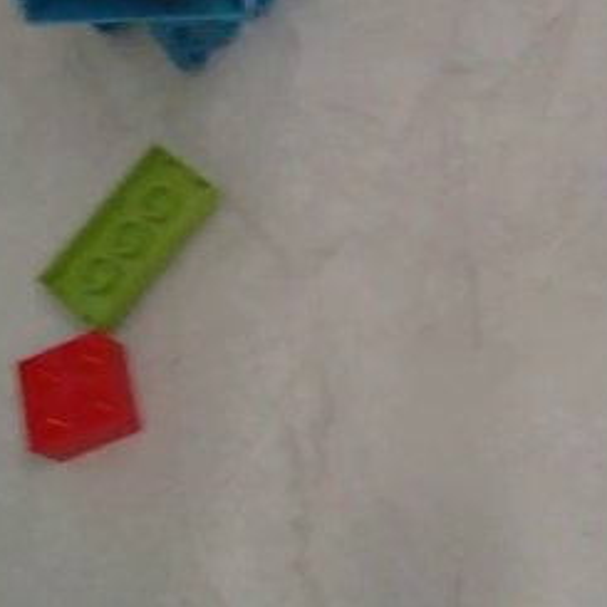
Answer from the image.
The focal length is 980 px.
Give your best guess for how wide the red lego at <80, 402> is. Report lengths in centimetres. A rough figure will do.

3

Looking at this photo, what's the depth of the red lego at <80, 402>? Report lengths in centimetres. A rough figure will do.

30

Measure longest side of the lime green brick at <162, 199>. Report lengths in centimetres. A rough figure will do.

6

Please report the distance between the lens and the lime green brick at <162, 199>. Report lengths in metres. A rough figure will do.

0.34

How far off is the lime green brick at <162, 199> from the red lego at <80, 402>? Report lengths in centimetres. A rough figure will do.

8

